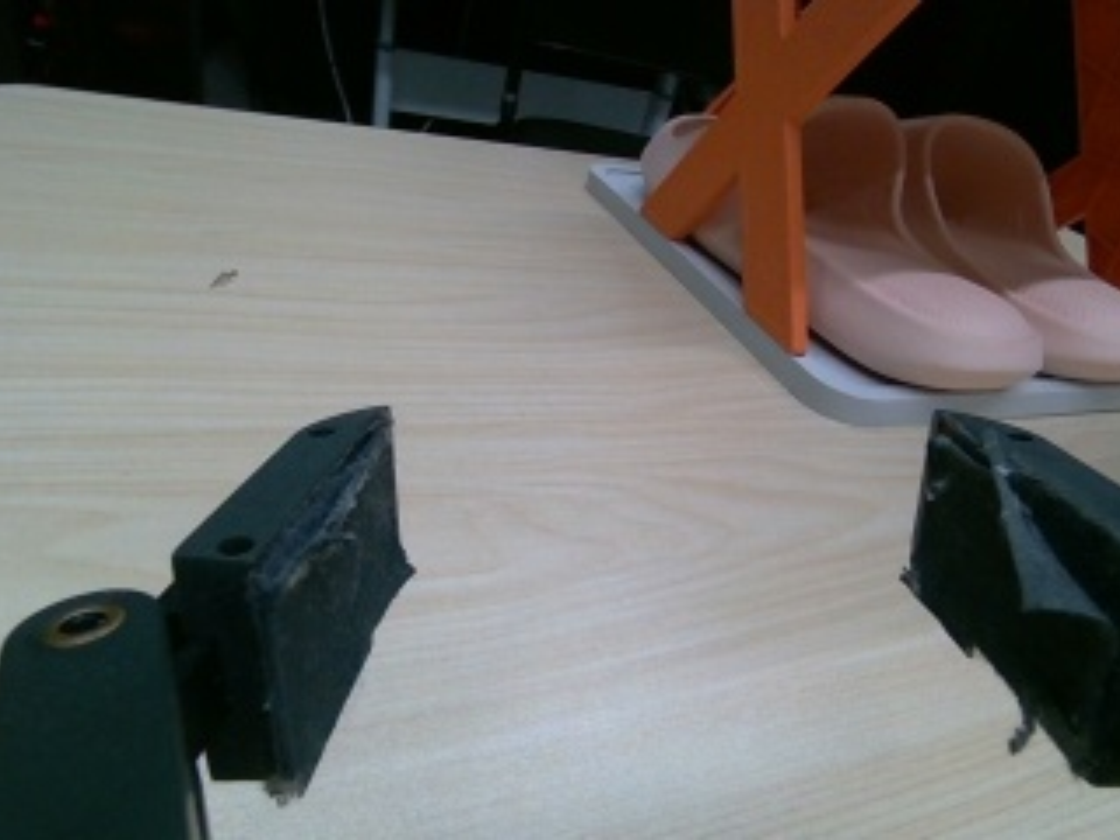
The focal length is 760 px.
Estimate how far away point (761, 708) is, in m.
0.17
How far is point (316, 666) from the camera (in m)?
0.07
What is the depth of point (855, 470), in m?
0.26
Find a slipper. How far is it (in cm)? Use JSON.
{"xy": [978, 204], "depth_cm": 36.9}
